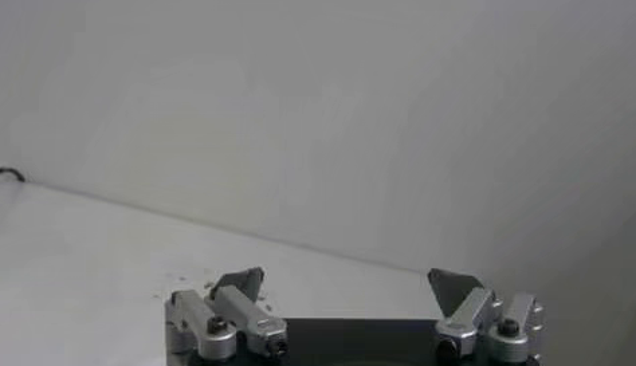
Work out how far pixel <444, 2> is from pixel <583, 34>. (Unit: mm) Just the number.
169

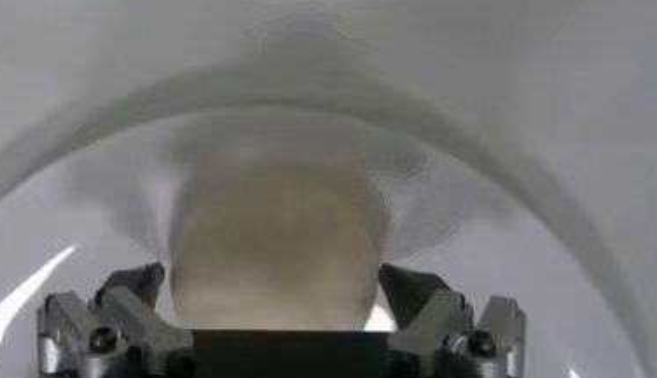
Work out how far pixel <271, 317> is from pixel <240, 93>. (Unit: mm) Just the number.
95

